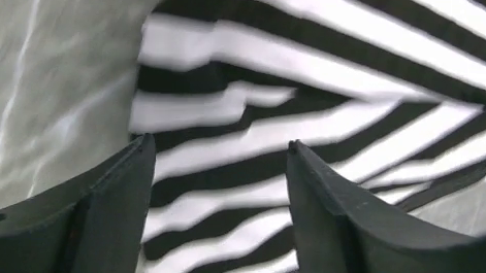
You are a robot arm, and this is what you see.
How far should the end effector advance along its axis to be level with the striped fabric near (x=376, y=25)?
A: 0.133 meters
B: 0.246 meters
A
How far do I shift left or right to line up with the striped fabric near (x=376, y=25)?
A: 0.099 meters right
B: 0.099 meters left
A
